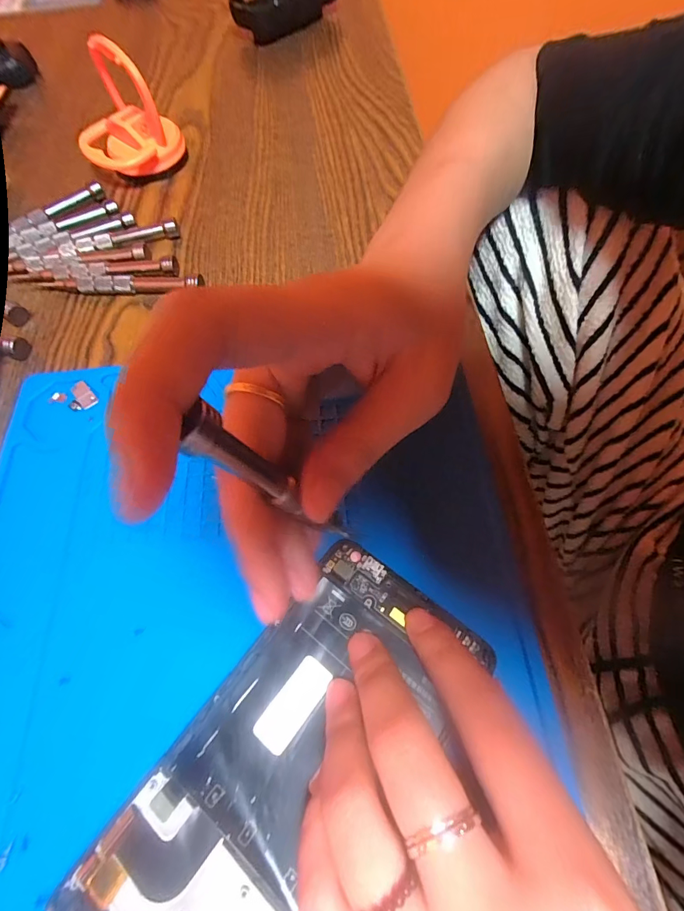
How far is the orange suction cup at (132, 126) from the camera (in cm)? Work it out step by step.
Edge pixels: (88, 36), (178, 165)
Actual size ≈ 10.7 cm
Size in the image = √((178 − 88)² + (165 − 36)²) = 157 px
Focal length ≈ 430 px
Distance = focal length × actual size ÷ size in the image = 430 × 10.7 ÷ 157 = 29.3 cm
